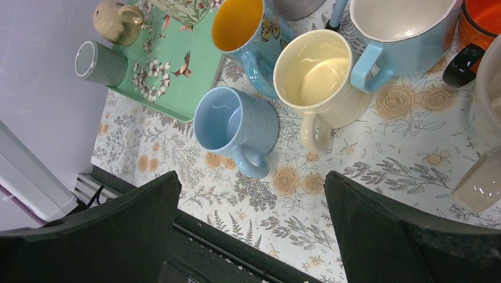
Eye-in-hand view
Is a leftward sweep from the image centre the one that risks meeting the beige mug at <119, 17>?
yes

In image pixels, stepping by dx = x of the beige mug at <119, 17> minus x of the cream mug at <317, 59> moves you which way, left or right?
left

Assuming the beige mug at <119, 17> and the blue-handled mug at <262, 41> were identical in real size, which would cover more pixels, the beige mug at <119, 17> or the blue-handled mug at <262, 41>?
the blue-handled mug

